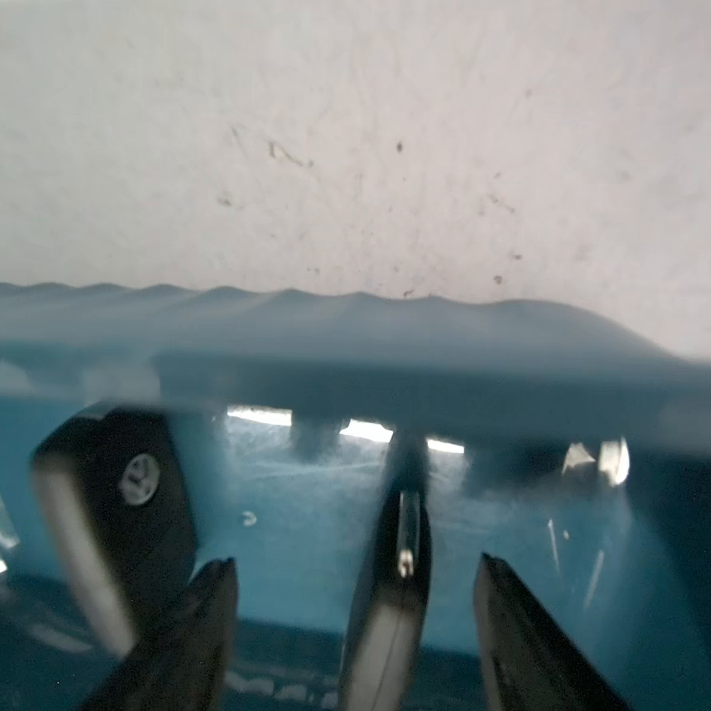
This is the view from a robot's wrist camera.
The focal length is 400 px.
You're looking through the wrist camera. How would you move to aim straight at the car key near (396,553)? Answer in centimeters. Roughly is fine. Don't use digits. Right: one centimetre, up: one centimetre.
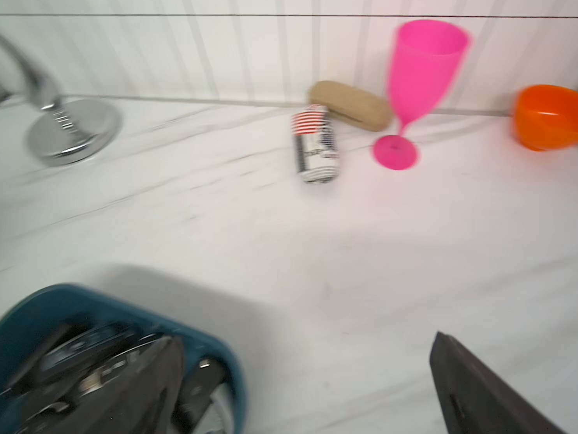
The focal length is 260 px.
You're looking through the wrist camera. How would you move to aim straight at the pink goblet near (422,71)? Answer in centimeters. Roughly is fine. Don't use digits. Right: thirteen centimetres, up: eight centimetres.
